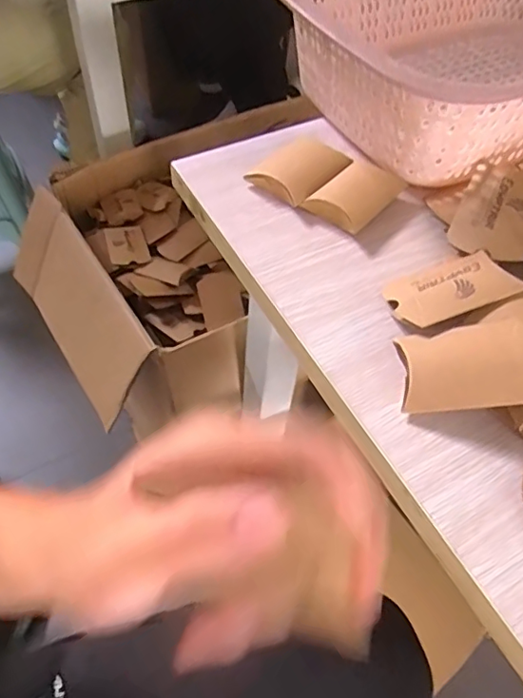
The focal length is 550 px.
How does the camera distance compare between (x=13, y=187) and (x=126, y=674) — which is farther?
(x=13, y=187)

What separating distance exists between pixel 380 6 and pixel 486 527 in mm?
507

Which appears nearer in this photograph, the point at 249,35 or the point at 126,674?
the point at 126,674

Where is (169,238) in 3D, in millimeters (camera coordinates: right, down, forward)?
(-140, -169, 838)

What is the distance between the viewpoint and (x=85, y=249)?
0.87 metres

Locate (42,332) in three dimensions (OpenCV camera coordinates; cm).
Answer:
(-53.7, -4.1, 134.7)

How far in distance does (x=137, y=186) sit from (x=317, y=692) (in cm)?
77.6

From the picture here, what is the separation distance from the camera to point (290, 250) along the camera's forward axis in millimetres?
419

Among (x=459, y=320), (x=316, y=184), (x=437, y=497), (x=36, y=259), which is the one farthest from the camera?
(x=36, y=259)

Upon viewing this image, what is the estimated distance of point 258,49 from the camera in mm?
1593

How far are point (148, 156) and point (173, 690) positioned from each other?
29.84 inches

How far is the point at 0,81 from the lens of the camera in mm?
1113

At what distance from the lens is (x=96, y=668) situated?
37.0cm

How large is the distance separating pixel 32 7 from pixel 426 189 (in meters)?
1.02

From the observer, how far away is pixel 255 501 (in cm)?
16.2

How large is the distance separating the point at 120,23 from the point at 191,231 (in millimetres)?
645

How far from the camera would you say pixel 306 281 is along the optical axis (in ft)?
1.32

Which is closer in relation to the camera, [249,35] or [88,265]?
[88,265]

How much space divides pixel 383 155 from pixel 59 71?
98.7cm

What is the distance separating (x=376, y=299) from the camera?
39.4 centimetres

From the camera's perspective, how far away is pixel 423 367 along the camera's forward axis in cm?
34.6

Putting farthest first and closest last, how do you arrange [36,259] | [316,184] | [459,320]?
[36,259] → [316,184] → [459,320]

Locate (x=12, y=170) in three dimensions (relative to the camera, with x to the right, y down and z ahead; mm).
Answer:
(-690, -495, 1525)
